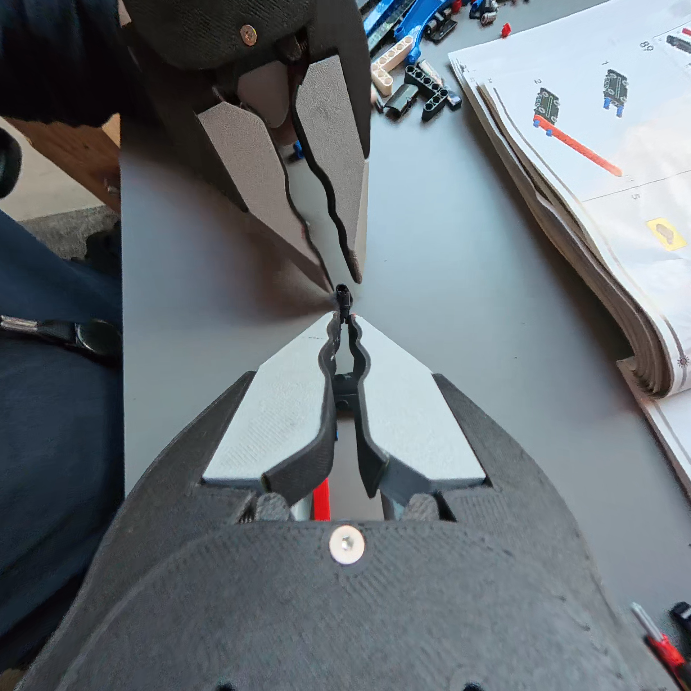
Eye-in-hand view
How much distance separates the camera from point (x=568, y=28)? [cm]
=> 22.2 cm.
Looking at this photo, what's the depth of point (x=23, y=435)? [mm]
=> 164 mm.
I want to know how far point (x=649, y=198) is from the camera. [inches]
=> 6.9 in.
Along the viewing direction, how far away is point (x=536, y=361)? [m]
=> 0.181 m.
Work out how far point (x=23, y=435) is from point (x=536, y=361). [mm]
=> 305 mm.
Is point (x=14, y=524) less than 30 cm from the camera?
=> Yep.
